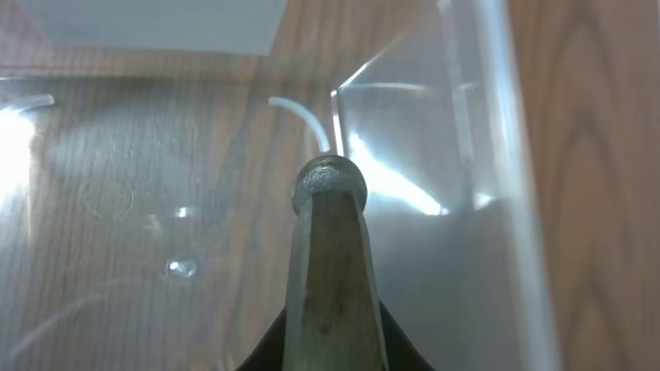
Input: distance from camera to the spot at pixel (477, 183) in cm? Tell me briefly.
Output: I'd estimate 21.5 centimeters.
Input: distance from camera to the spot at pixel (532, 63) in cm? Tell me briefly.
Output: I'd estimate 24.0 centimeters.
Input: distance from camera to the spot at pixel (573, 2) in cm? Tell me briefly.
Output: I'd estimate 26.0 centimeters.
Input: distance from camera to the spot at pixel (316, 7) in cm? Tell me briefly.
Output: I'd estimate 19.2 centimeters.
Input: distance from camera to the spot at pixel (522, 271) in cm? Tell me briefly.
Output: I'd estimate 21.7 centimeters.
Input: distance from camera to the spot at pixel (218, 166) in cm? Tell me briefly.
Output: I'd estimate 16.8 centimeters.
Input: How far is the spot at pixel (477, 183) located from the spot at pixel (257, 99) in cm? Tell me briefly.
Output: About 13.6 centimeters apart.
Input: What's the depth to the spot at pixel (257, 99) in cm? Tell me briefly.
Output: 17.7 centimeters, roughly.
